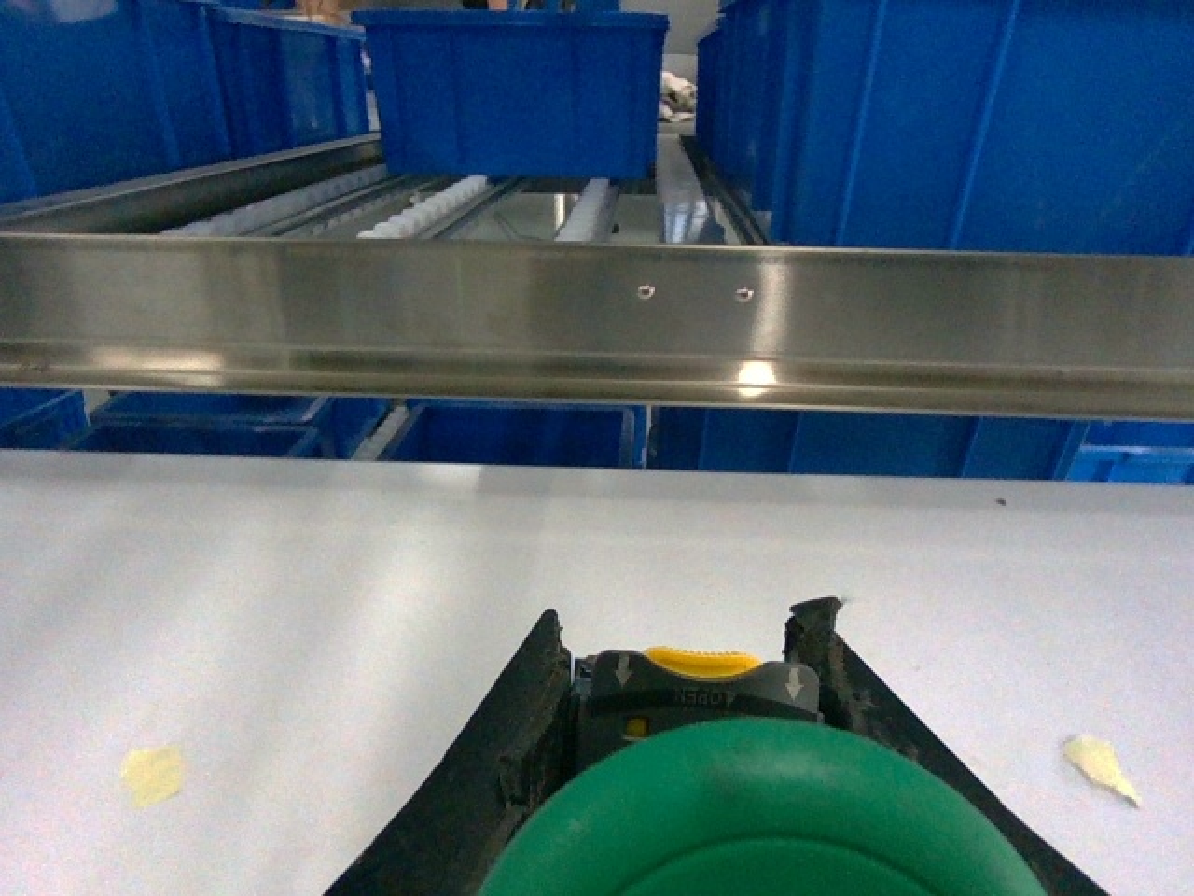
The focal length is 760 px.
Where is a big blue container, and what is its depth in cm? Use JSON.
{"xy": [461, 60], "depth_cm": 82.0}
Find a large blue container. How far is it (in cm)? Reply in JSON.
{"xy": [109, 88], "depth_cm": 64.2}
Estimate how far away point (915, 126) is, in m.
0.40
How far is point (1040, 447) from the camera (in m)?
0.81
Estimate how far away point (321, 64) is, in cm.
101.1
